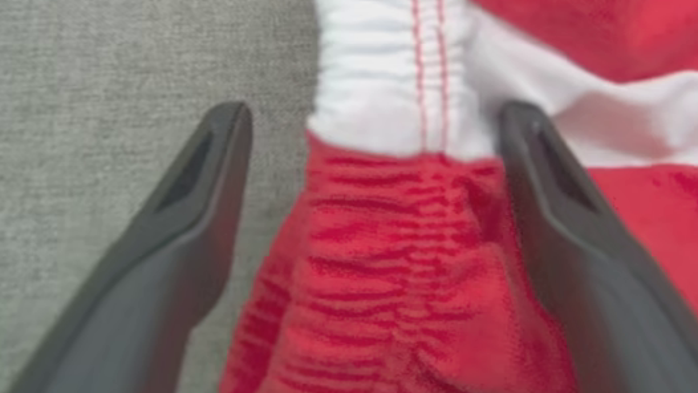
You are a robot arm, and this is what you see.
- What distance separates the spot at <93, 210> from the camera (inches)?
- Looks like 5.1 inches.
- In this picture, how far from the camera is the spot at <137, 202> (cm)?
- Depth: 13.1 centimetres.
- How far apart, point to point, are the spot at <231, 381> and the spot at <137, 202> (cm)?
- 4.3 centimetres
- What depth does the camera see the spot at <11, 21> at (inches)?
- Estimated at 6.0 inches.
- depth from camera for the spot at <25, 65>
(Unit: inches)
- Roughly 5.7 inches.
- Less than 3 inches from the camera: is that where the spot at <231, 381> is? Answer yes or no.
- No.
